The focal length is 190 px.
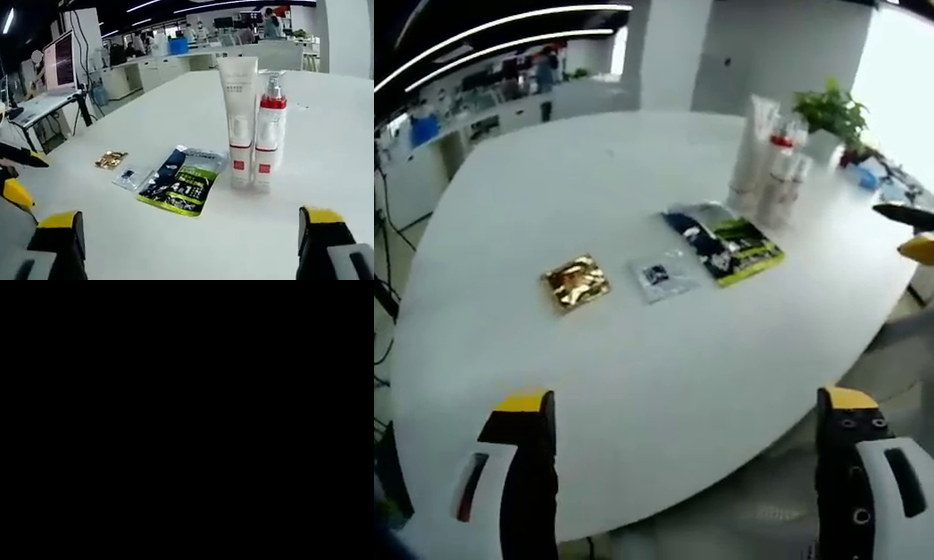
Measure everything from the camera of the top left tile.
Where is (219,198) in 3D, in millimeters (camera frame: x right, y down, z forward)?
(48, 89, 271)

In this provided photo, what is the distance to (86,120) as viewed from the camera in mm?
805

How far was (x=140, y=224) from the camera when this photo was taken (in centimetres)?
25.0

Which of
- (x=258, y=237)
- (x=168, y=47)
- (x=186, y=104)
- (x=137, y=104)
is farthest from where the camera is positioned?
(x=168, y=47)

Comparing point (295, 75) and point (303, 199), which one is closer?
point (303, 199)

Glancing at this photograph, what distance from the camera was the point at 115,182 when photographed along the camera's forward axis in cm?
34.3

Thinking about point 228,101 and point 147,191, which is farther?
point 147,191

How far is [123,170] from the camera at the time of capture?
37.2 cm

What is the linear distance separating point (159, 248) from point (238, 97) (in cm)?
23.5

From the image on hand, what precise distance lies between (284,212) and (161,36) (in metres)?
3.11

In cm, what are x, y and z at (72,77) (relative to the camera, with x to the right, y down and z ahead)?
(-42.8, -22.6, 57.2)

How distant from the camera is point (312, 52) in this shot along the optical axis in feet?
6.67

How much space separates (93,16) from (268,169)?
208.54 inches

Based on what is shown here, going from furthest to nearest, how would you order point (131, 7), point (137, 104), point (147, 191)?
point (131, 7) → point (137, 104) → point (147, 191)

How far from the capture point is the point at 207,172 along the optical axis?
1.056 ft

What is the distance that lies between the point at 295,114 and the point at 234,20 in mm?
5005

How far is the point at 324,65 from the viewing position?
2.00 m

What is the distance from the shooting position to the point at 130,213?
27.0 cm

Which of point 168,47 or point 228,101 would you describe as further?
point 168,47

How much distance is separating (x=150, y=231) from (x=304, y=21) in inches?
251.57

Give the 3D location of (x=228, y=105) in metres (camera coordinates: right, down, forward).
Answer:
(0.062, -0.052, 0.277)

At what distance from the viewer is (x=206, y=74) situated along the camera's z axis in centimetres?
105.2

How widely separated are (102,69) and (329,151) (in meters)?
3.94
